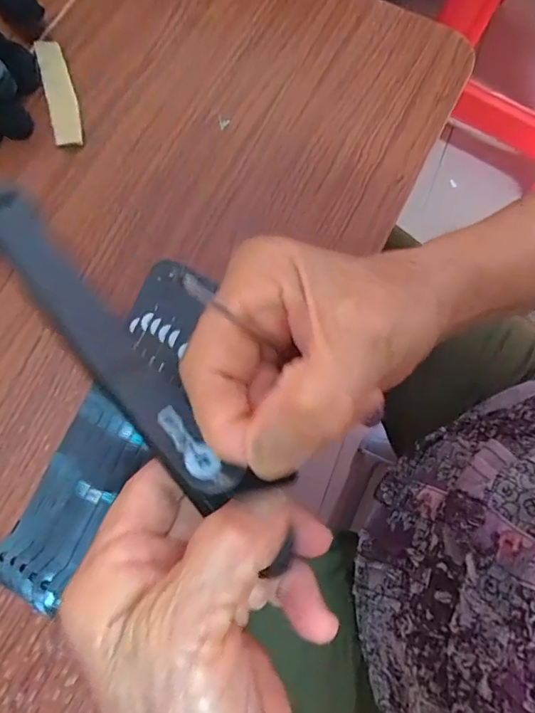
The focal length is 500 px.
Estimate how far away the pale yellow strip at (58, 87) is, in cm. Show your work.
Edge pixels: (47, 40), (72, 146)
True span ≈ 7.4 cm
Span in the image = sqrt((72 - 47)^2 + (146 - 40)^2) = 109 px
Depth = focal length * true span / span in the image = 500 * 7.4 / 109 = 33.9 cm
